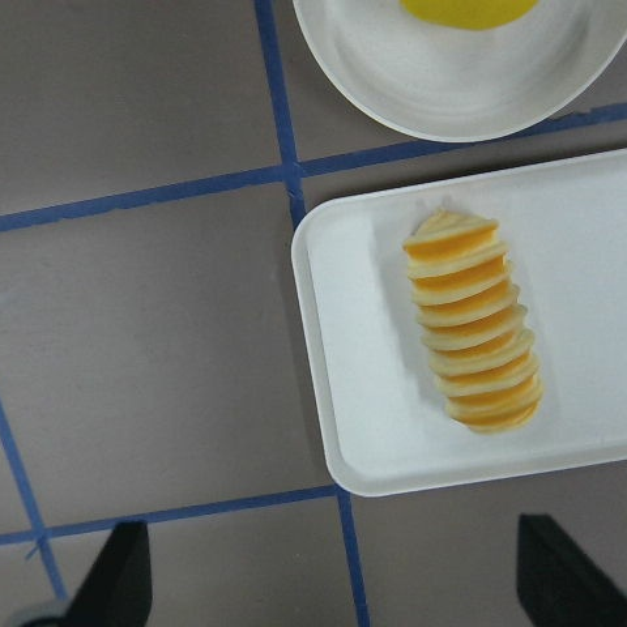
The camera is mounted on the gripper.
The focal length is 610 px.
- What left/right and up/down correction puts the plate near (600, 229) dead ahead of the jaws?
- 7.6 inches to the right, then 3.4 inches up
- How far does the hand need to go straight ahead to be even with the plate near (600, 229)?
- 9.8 inches
